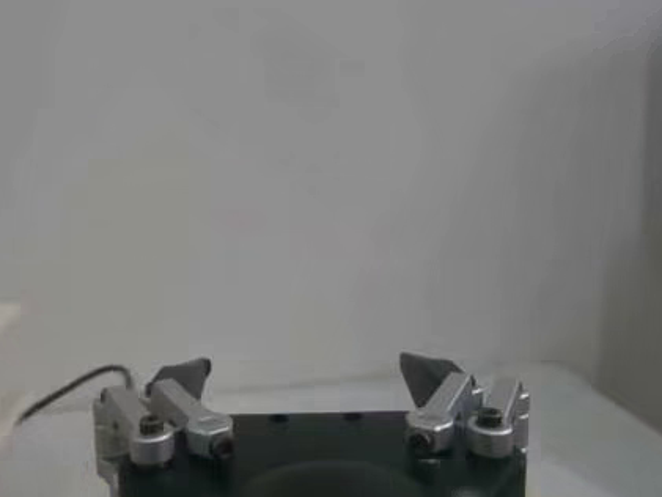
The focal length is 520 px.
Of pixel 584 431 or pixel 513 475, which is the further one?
pixel 584 431

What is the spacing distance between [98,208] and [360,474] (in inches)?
20.10

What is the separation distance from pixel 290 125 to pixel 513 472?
1.589 ft

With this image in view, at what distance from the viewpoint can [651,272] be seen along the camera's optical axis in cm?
66.5

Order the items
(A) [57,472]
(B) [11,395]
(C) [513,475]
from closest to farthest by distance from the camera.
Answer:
1. (C) [513,475]
2. (B) [11,395]
3. (A) [57,472]

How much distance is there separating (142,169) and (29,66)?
6.13 inches

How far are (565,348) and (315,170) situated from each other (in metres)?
0.381

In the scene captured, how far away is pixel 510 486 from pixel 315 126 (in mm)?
488

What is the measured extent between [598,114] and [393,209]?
0.865ft

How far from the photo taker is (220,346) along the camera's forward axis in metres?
0.600

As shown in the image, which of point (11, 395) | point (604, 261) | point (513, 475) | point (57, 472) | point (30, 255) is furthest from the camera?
point (604, 261)

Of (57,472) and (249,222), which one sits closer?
(57,472)

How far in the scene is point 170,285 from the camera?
0.580m

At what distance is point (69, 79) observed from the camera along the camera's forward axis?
0.531 meters

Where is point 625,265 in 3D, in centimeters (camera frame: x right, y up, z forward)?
(35.8, -2.0, 65.7)

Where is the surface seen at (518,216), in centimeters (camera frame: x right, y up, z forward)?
(21.9, 3.8, 62.8)

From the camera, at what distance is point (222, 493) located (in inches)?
4.98

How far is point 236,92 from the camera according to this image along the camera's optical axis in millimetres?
559

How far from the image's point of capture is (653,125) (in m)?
0.637

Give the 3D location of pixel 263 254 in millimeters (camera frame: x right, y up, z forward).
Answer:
(-79, -6, 590)

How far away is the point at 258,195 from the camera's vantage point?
1.903 feet

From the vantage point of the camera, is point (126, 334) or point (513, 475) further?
point (126, 334)

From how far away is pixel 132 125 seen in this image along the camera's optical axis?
1.796 ft
